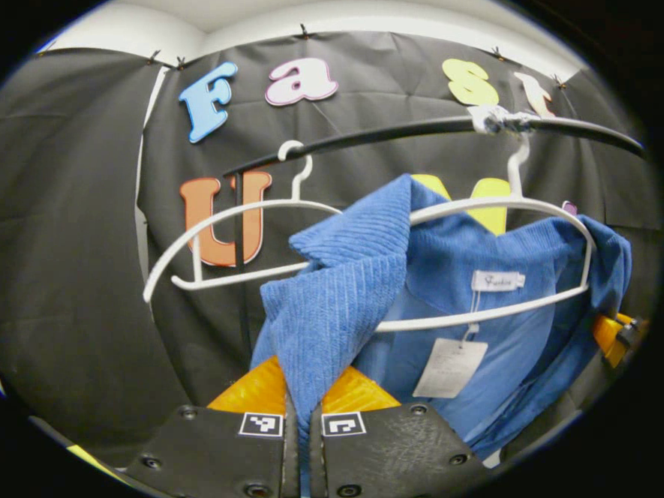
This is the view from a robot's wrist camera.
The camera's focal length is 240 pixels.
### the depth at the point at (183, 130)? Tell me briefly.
It's 0.55 m away.

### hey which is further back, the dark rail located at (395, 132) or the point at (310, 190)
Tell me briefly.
Probably the point at (310, 190).

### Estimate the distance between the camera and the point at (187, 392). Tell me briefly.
Around 0.75 m.

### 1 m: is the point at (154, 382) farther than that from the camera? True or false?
False

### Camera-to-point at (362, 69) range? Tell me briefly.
0.50 m.

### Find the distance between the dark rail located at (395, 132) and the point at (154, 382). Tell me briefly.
Roughly 1.00 m.

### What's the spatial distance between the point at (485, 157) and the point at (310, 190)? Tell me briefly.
roughly 0.50 m

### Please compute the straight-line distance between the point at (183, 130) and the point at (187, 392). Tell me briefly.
That's roughly 1.20 m.

